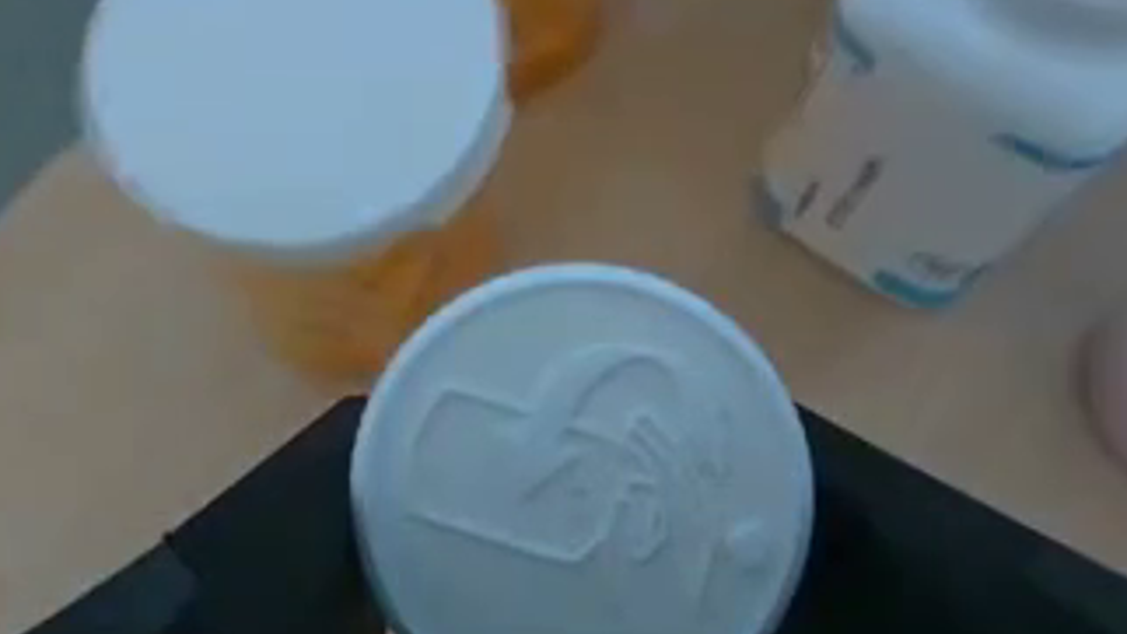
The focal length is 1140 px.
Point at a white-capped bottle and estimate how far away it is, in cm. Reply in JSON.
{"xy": [582, 488], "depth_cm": 7.9}
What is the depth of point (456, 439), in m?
0.081
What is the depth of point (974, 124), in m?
0.121
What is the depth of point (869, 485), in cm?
8.4
